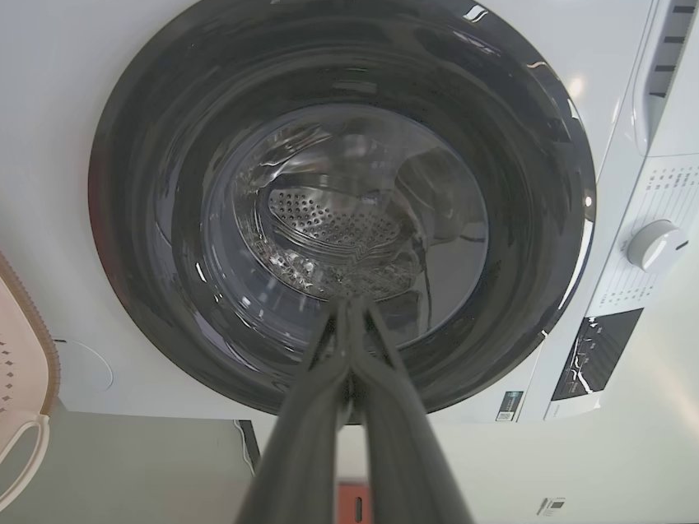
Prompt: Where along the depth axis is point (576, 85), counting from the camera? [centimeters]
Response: 31 centimeters or so.

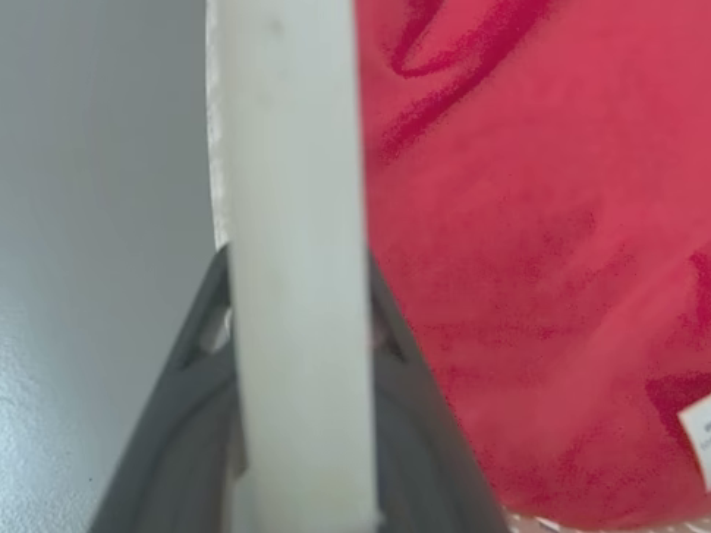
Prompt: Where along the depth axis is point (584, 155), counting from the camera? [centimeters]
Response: 15 centimeters or so.

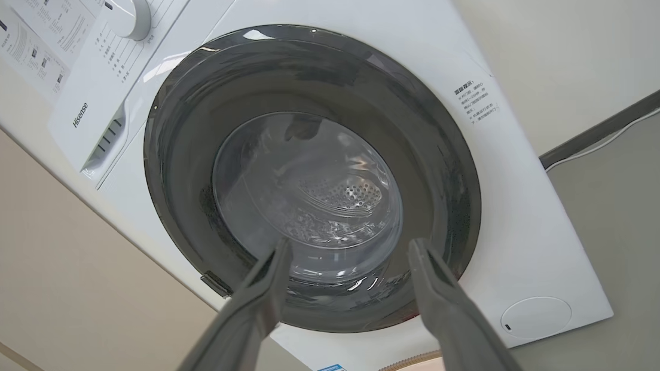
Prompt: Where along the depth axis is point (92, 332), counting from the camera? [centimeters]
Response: 90 centimeters or so.

